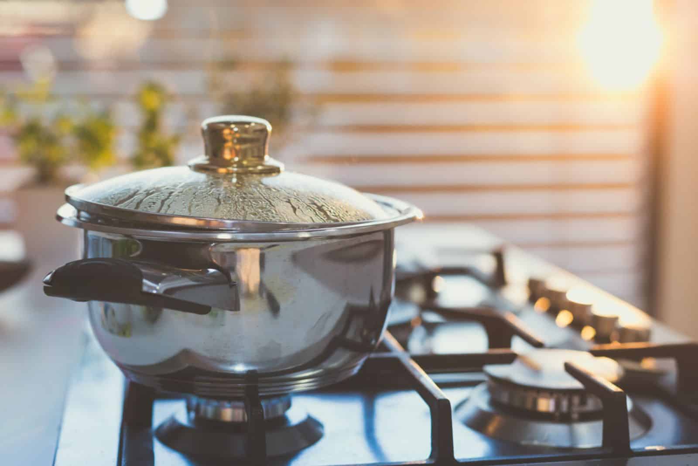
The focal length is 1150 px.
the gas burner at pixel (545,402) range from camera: 745 mm
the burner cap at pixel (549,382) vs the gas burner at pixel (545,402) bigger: The gas burner
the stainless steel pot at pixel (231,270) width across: 200 mm
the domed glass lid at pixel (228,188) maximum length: 195 mm
